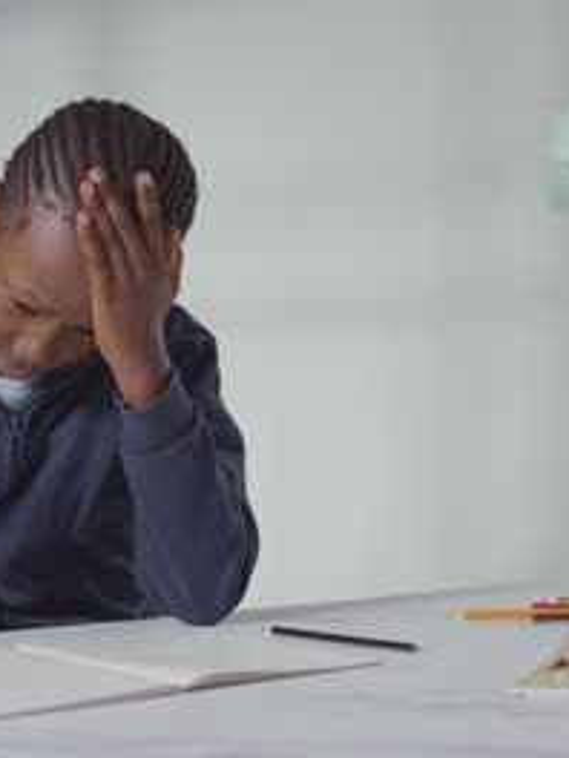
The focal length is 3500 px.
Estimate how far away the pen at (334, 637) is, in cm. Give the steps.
Edge pixels: (268, 628), (419, 648)
Actual span parallel to the image plane ≈ 10.4 cm
Apparent span = √((419 − 268)² + (648 − 628)²) = 152 px
Distance from the camera = focal length × actual span / apparent span = 3500 × 10.4 / 152 = 239.5 cm
